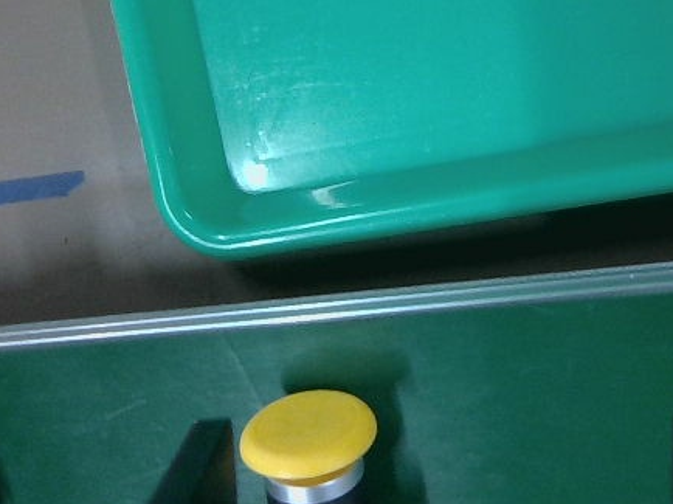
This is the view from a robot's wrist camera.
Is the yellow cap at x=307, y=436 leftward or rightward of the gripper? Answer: Left
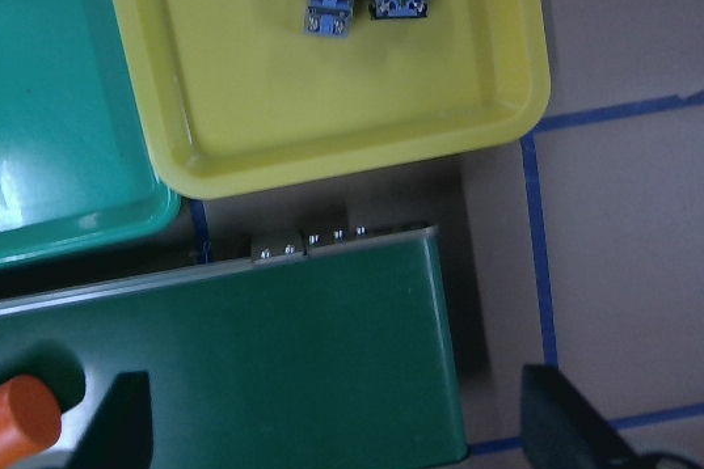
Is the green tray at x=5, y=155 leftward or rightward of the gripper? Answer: Left
